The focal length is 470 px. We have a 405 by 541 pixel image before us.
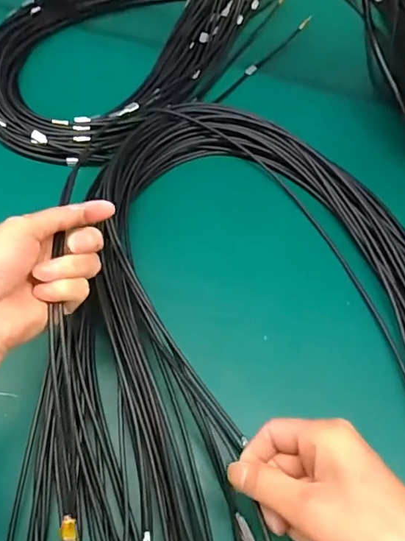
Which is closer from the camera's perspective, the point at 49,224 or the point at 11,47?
the point at 49,224

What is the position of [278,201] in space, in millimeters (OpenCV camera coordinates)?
(76, -70, 479)

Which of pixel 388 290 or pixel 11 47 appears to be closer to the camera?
pixel 388 290

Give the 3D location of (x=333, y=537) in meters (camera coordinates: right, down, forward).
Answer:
(0.063, 0.130, 0.231)

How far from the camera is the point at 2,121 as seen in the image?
473mm

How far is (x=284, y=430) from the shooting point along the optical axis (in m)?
0.278

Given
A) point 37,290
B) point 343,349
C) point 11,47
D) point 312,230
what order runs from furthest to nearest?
point 11,47, point 312,230, point 343,349, point 37,290

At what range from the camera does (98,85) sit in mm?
604

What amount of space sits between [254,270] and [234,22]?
1.165ft

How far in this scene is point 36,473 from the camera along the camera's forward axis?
1.044ft

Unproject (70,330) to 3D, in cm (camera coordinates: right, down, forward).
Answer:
(-10.0, 4.5, 34.9)

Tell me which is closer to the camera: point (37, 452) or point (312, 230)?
point (37, 452)

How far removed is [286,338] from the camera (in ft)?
1.423

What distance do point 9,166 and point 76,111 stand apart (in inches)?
12.67

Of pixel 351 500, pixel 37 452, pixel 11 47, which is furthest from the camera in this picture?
pixel 11 47

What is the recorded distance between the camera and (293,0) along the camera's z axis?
645 millimetres

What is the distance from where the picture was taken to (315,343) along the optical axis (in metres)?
0.428

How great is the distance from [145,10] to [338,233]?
1.368ft

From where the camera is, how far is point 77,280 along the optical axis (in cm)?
29.5

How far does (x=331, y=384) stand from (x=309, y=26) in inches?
18.08

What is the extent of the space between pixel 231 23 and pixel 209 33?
38mm

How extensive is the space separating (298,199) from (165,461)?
0.919 feet

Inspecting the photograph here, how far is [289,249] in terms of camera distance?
0.461 m
